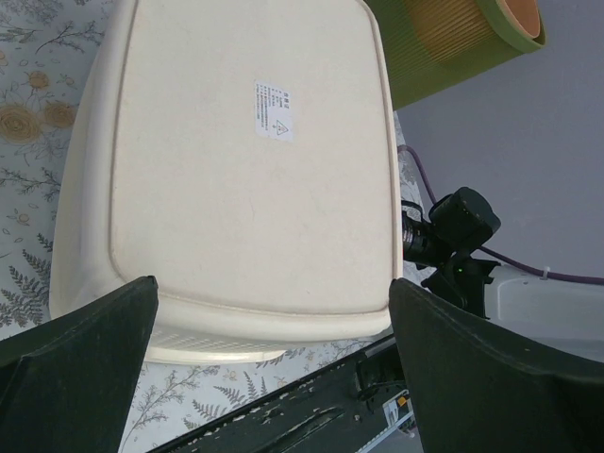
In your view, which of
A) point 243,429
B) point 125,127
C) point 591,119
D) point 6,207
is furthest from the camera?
point 591,119

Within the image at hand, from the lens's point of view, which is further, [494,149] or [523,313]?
[494,149]

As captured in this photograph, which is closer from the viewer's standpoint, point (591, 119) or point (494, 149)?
point (591, 119)

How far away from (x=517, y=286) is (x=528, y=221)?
14.98 inches

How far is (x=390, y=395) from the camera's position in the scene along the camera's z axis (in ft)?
2.09

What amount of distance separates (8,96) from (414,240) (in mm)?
473

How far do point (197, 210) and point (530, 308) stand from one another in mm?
422

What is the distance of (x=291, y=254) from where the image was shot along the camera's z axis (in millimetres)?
265

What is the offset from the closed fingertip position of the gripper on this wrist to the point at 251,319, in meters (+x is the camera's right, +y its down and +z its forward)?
(-0.019, 0.033, 0.085)

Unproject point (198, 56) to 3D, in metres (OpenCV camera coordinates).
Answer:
(-0.069, -0.113, 0.266)

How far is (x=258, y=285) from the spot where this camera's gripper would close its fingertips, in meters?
0.10

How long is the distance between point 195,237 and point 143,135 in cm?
6.6

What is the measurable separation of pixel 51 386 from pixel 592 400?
91 millimetres

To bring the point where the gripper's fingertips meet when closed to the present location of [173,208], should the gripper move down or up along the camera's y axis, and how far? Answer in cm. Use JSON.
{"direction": "up", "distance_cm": 3.1}

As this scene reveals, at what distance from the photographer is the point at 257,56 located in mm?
295

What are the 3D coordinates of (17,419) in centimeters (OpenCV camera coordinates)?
(-4.9, 3.3, 6.6)

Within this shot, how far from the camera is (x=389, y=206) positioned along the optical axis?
1.084 ft

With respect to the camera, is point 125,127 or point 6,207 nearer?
point 125,127

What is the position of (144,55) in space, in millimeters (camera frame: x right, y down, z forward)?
(-97, -106, 245)

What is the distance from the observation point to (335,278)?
0.28 metres

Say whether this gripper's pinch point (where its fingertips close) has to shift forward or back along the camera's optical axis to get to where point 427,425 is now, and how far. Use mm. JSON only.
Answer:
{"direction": "back", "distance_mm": 37}

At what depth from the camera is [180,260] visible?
0.727ft

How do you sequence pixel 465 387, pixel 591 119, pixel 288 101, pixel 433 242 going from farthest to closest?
1. pixel 591 119
2. pixel 433 242
3. pixel 288 101
4. pixel 465 387

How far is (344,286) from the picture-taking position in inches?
11.11

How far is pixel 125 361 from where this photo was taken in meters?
0.12

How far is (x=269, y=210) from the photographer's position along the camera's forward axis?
265 millimetres

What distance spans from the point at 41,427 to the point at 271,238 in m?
0.19
